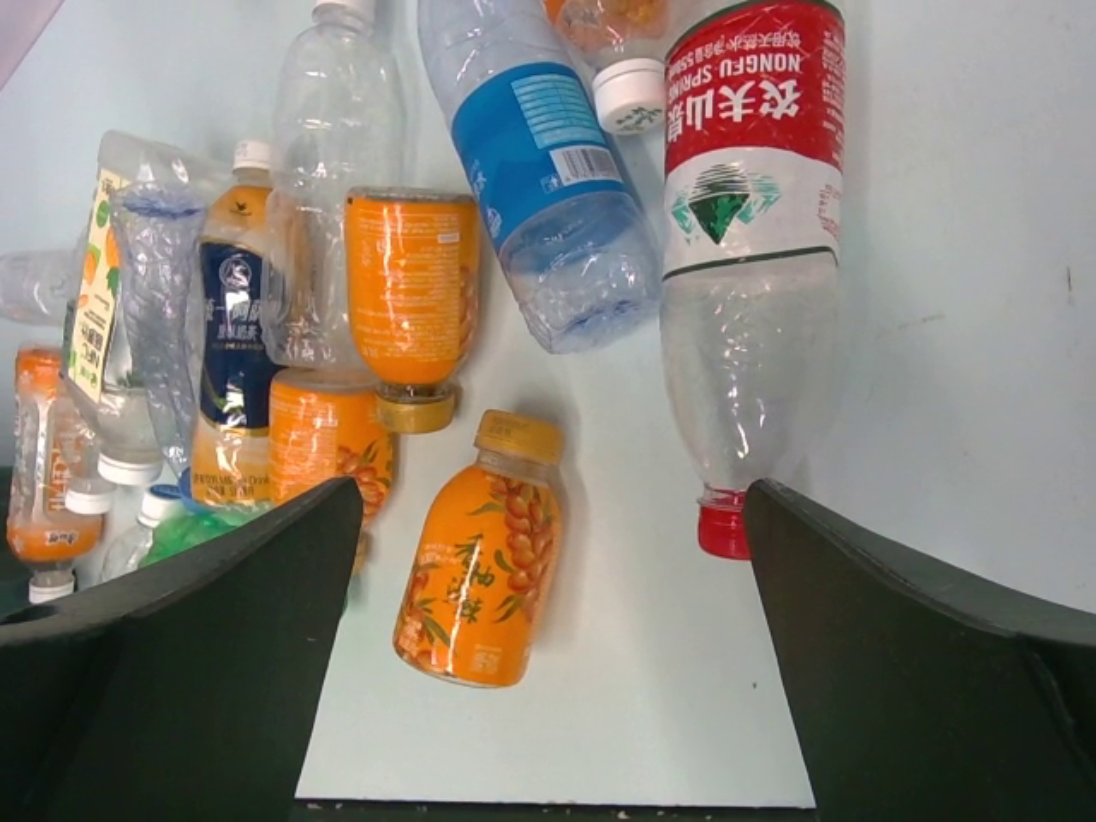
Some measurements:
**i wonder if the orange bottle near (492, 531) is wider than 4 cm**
yep

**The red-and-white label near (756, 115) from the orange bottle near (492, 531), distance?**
18.9 cm

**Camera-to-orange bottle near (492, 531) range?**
29.1 cm

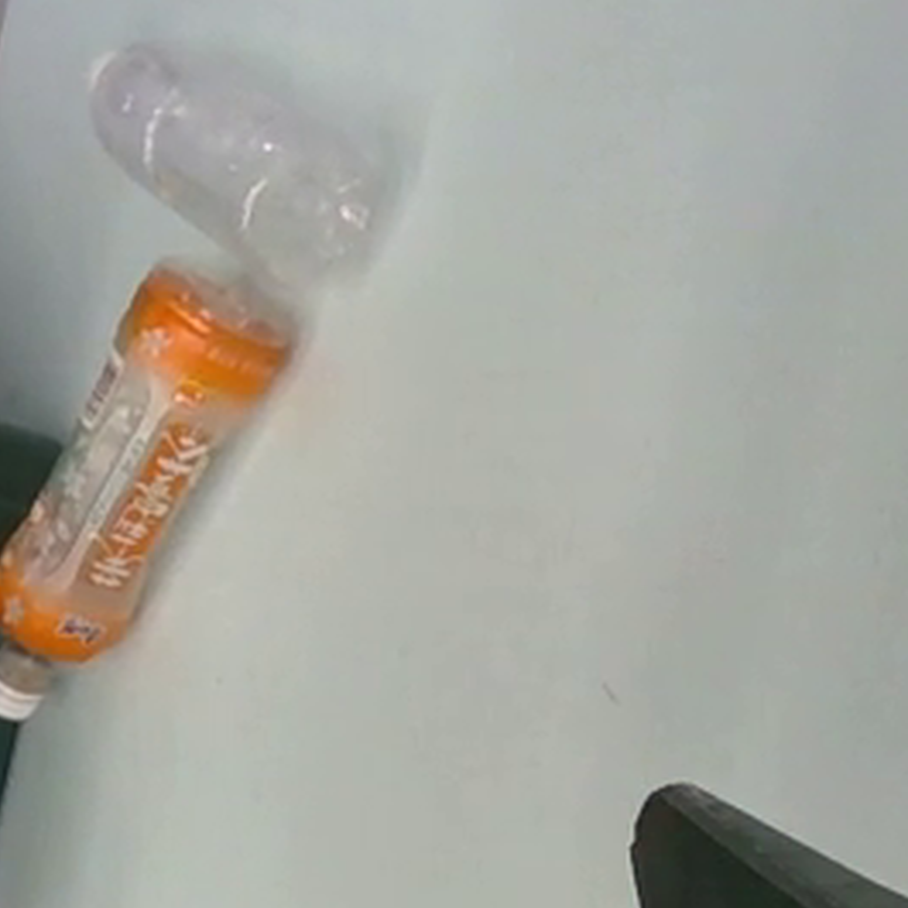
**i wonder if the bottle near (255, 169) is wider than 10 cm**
nope

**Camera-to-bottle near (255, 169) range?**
49.5 cm

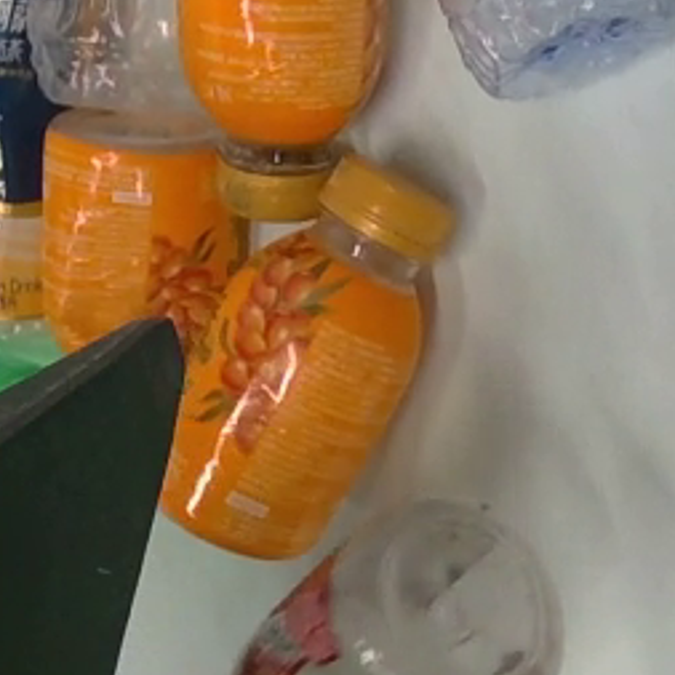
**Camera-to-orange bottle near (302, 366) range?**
29.7 cm

